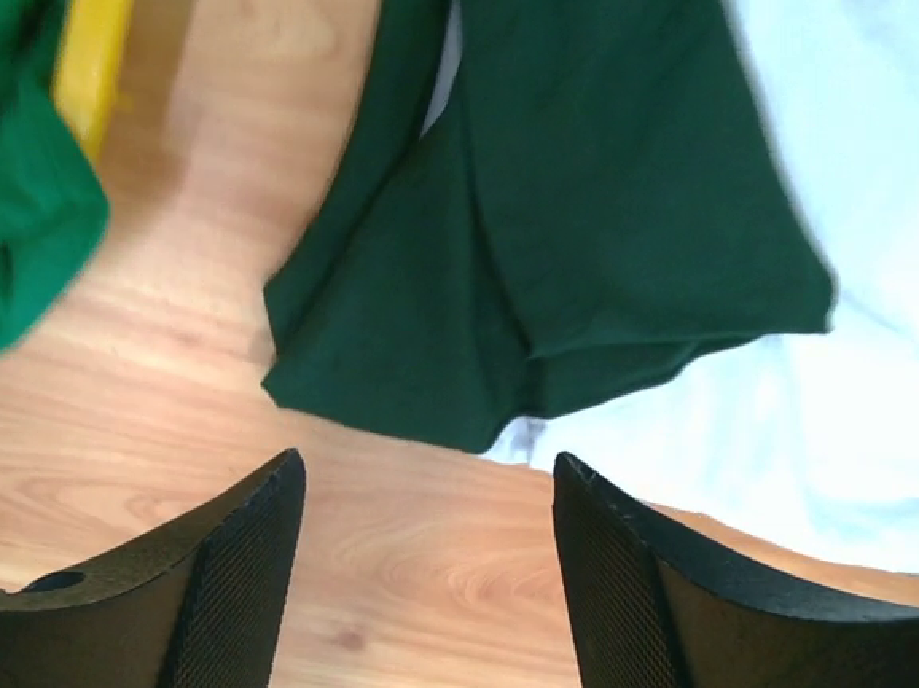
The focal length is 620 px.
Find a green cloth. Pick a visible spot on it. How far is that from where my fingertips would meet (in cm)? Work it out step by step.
Where the fingertips would meet: pixel (426, 472), depth: about 14.9 cm
Green cloth: pixel (588, 231), depth: about 24.8 cm
Ahead = object depth - fingertip depth = 24.8 - 14.9 = 9.9 cm
Right of the fingertips: about 6.4 cm
Down from the fingertips: about -8.2 cm
Distance = sqrt(ahead^2 + right^2 + down^2) = sqrt(9.9^2 + 6.4^2 + (-8.2)^2) = 14.4 cm
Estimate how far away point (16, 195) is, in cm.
15.5
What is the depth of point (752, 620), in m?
0.059
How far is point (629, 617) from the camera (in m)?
0.093
